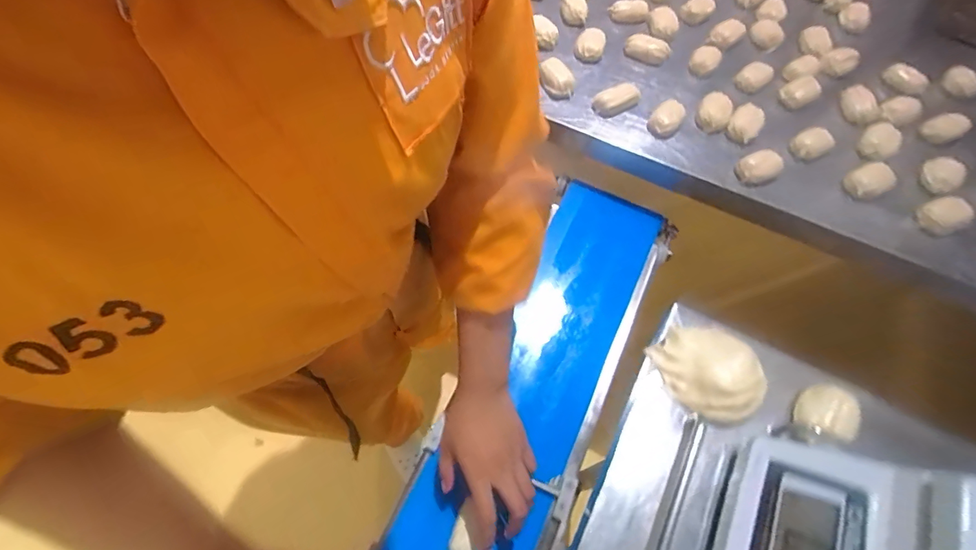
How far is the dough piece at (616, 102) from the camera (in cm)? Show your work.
Endpoints: (593, 110), (639, 89)
Physical size: about 7.5 cm
Apparent size = sqrt((639 - 593)^2 + (110 - 89)^2) = 51 px
Focal length: about 450 px
Distance from the camera = focal length * physical size / apparent size = 450 * 7.5 / 51 = 66.2 cm
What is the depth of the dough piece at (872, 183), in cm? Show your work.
Endpoints: (846, 193), (891, 168)
Physical size: about 7.0 cm
Apparent size = sqrt((891 - 846)^2 + (193 - 168)^2) = 51 px
Distance from the camera = focal length * physical size / apparent size = 450 * 7.0 / 51 = 61.8 cm
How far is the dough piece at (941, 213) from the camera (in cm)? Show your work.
Endpoints: (919, 226), (970, 204)
Physical size: about 7.3 cm
Apparent size = sqrt((970 - 919)^2 + (226 - 204)^2) = 56 px
Distance from the camera = focal length * physical size / apparent size = 450 * 7.3 / 56 = 58.7 cm
